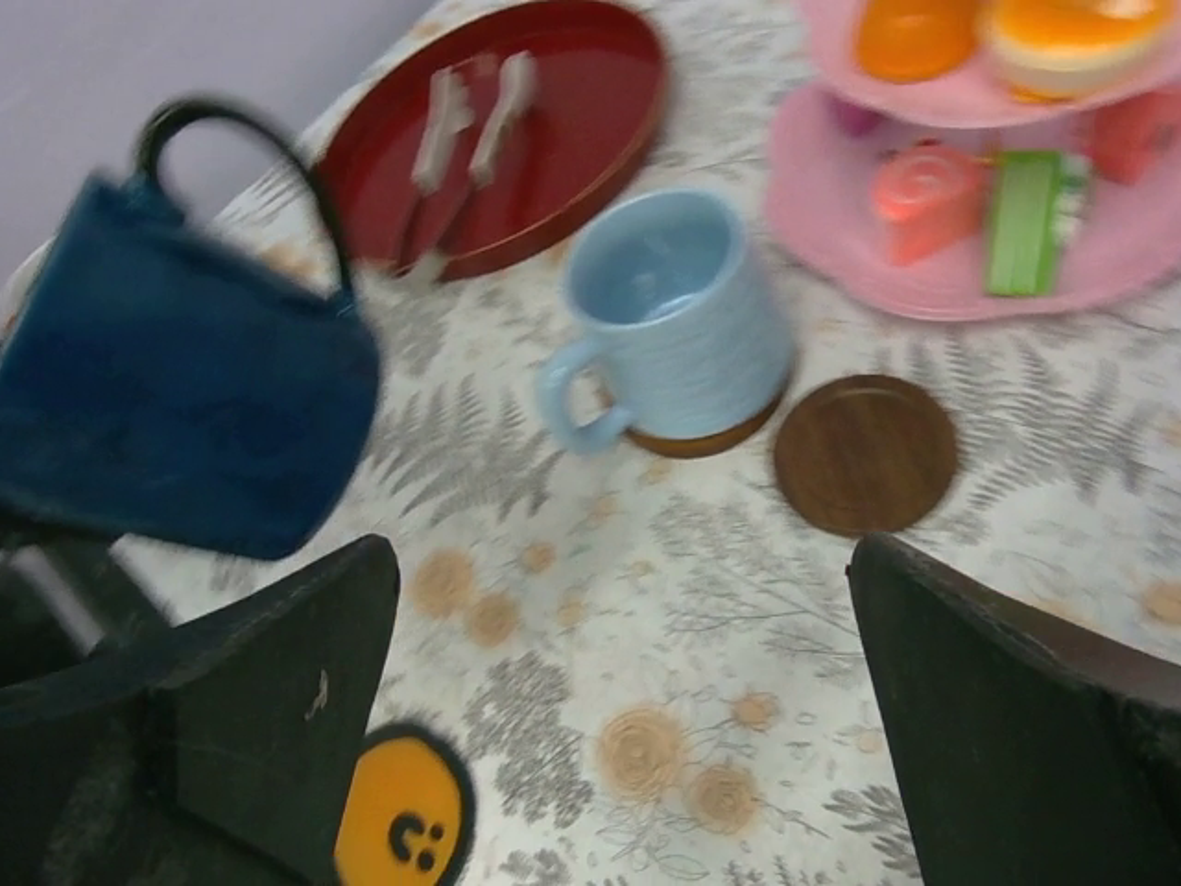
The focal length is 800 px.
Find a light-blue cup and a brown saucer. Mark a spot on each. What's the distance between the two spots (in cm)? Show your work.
Light-blue cup: pixel (687, 333), depth ≈ 35.1 cm
Brown saucer: pixel (866, 438), depth ≈ 38.9 cm
Offset across the image ≈ 10.1 cm
Depth offset = 38.9 - 35.1 = 3.8 cm
Total distance = √(offset across the image² + depth offset²) = √(10.1² + 3.8²) = 10.8 cm
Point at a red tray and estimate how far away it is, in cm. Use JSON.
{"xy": [572, 152], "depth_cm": 58.0}
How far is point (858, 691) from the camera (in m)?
0.336
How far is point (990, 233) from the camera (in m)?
0.428
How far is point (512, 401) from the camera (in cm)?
48.2
